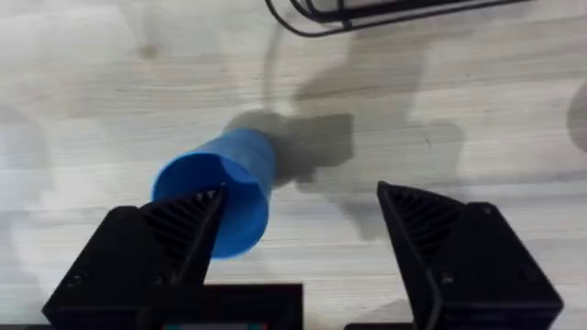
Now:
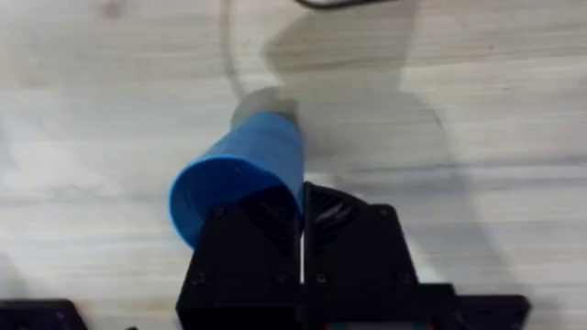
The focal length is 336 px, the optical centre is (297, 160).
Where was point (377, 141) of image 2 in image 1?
[373, 161]
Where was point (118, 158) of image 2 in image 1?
[142, 179]
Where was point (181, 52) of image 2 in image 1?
[200, 85]
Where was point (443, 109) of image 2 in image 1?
[431, 130]
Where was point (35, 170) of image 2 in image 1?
[69, 192]
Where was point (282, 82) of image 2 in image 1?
[286, 109]
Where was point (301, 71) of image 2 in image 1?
[302, 98]
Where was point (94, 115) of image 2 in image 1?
[124, 141]
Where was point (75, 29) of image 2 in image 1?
[115, 68]
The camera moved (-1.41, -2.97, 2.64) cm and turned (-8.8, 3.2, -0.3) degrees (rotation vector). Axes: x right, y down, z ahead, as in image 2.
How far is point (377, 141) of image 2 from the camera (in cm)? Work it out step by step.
Same point in image 1: (373, 161)
Lens distortion: small
Corrected for the turn = (373, 161) rotated by (8.8, -3.2, 0.3) degrees = (354, 110)
Parallax in y = 110 − 141 = -31 px
Pixels from centre = 110 − 160 = -50 px
Depth = (focal length × move down − pixels from centre × move ahead) / parallax = (336 × (-2.97) − (-50) × 2.64) / (-31) = (-997.92 − (-132)) / (-31) = -865.92 / (-31) = 27.9 cm
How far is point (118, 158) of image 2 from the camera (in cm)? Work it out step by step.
Same point in image 1: (142, 179)
Lens distortion: small
Corrected for the turn = (142, 179) rotated by (8.8, -3.2, 0.3) degrees = (118, 126)
Parallax in y = 126 − 158 = -32 px
Pixels from centre = 126 − 160 = -34 px
Depth = (focal length × move down − pixels from centre × move ahead) / parallax = (336 × (-2.97) − (-34) × 2.64) / (-32) = (-997.92 − (-89.76)) / (-32) = -908.16 / (-32) = 28.4 cm
